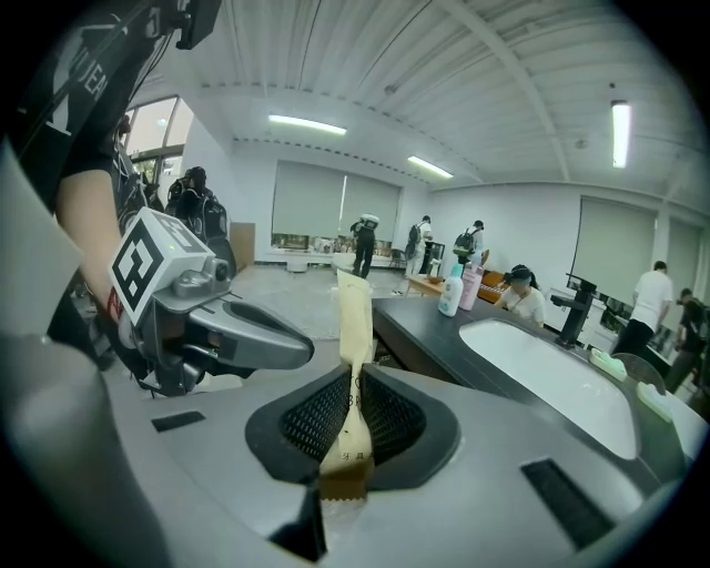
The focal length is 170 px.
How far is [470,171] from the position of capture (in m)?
2.77

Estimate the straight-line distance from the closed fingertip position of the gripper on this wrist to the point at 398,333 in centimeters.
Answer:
24.7

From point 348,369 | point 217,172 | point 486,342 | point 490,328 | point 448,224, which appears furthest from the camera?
point 448,224

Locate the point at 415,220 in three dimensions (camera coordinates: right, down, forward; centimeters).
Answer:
(183.0, -197.3, 484.8)

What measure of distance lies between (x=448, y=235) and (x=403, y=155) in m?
2.39

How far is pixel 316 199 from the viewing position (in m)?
3.90

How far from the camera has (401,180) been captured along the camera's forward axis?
4280mm

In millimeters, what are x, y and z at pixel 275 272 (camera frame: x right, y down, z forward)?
(-1746, -248, 3414)

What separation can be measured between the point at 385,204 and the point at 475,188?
244.8 cm

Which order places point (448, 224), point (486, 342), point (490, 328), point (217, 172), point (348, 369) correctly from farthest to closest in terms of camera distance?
1. point (448, 224)
2. point (217, 172)
3. point (490, 328)
4. point (486, 342)
5. point (348, 369)

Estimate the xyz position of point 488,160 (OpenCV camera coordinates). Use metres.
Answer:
(2.606, -2.437, 2.328)

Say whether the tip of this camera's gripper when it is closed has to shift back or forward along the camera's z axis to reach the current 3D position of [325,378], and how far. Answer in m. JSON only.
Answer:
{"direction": "back", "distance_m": 0.023}

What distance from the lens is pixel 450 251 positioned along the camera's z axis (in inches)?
163.67

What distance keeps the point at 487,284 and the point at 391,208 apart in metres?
3.27

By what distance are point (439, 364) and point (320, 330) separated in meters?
1.64

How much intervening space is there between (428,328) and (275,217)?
4.36 meters

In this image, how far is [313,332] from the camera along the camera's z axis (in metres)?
1.69

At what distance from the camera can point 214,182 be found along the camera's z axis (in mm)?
2753

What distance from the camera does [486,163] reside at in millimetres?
2471

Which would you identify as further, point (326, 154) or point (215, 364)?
point (326, 154)

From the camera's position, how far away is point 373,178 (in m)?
4.07

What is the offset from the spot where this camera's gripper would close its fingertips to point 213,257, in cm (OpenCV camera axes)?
(-13.0, -7.8, 2.4)

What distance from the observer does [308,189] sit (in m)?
3.74

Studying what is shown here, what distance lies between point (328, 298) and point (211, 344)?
243.4 centimetres

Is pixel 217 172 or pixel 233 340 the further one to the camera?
pixel 217 172

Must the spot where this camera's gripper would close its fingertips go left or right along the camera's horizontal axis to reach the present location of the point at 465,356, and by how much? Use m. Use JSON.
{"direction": "right", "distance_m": 0.188}

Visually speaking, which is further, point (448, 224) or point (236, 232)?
point (448, 224)
